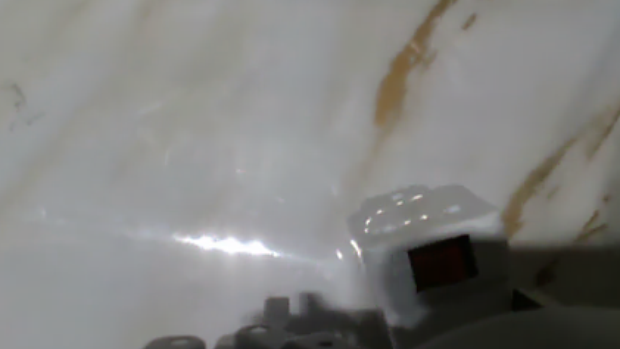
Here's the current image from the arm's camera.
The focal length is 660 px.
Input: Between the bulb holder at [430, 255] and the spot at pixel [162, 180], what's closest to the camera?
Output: the bulb holder at [430, 255]
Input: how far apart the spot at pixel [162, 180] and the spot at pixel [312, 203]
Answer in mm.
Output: about 64 millimetres
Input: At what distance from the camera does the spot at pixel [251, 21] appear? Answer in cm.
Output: about 28.5 centimetres
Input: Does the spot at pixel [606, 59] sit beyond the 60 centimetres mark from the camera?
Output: no
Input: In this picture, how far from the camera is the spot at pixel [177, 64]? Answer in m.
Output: about 0.283 metres
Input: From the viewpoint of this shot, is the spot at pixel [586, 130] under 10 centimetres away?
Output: no
